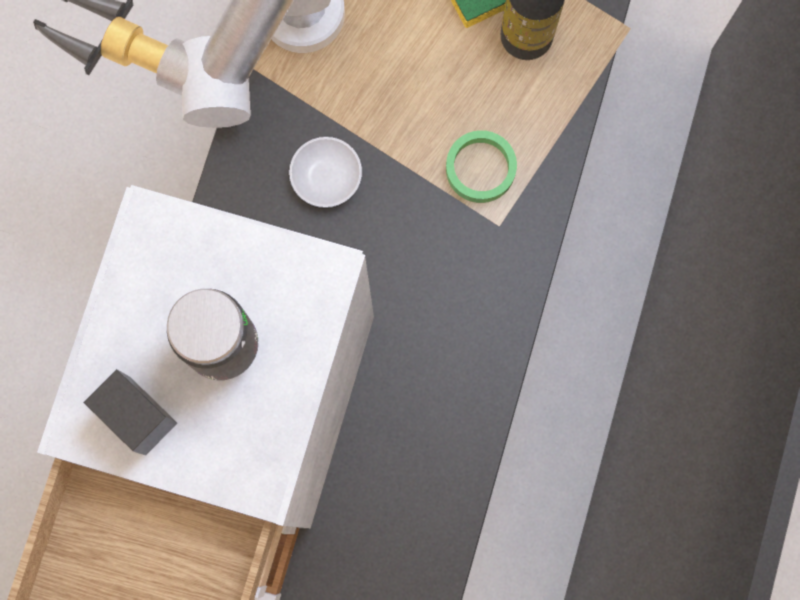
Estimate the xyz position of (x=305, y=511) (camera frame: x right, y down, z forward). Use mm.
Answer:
(-114, 256, 1632)

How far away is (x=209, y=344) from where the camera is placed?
1.30 m

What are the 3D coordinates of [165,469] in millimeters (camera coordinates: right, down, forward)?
(-244, 177, 1403)

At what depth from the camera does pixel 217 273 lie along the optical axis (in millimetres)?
1439

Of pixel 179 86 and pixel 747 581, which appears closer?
pixel 747 581

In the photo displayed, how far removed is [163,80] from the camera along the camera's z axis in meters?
1.79

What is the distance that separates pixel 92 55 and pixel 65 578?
718 millimetres

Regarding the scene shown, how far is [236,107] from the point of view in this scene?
5.807ft

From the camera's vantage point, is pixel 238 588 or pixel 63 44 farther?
pixel 63 44

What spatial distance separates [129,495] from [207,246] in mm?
287

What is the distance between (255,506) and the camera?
4.580 feet

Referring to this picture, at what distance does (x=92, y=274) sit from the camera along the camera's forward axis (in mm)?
2649

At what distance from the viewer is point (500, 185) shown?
185.0 cm

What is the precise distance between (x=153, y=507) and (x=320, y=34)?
73.8 centimetres

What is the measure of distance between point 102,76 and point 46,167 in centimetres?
21.7

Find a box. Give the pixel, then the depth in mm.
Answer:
[130,412], 1342 mm

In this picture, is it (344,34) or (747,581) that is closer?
(747,581)

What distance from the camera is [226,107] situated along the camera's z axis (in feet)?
5.79
